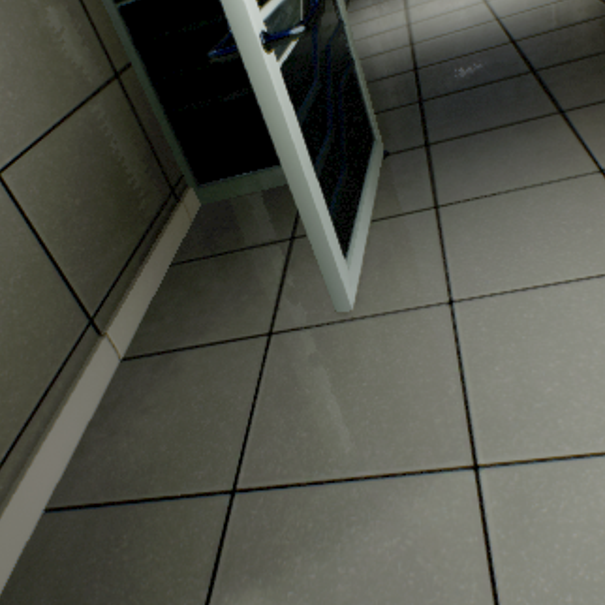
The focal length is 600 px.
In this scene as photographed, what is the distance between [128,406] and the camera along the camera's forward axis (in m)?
1.65

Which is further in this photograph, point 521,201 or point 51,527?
point 521,201

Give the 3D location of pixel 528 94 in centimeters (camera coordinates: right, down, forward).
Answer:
(93, -86, 241)

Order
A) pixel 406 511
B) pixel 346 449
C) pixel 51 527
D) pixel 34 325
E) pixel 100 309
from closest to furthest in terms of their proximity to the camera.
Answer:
1. pixel 406 511
2. pixel 346 449
3. pixel 51 527
4. pixel 34 325
5. pixel 100 309

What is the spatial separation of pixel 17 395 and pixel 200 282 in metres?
0.75

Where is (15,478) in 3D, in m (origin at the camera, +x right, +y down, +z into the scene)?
(-0.65, 0.39, 1.41)

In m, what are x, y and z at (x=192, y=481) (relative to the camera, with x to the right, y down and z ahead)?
(-0.24, 0.39, 1.37)

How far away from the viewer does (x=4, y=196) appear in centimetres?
149

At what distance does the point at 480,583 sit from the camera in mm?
1016

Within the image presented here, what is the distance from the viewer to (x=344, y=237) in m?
1.73

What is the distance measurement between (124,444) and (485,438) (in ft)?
2.85

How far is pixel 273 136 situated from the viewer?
53.4 inches

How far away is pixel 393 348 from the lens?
1.50 meters

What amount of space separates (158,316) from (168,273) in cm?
26

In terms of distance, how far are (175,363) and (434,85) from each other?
193 centimetres

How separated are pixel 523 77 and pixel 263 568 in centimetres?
229

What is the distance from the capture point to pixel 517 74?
8.59 feet

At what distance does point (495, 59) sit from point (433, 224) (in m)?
1.47

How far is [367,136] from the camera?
87.4 inches

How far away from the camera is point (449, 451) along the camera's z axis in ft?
4.01

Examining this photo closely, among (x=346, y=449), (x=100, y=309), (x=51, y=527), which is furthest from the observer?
(x=100, y=309)

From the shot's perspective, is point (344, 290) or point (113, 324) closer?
point (344, 290)

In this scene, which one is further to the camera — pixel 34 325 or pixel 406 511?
pixel 34 325
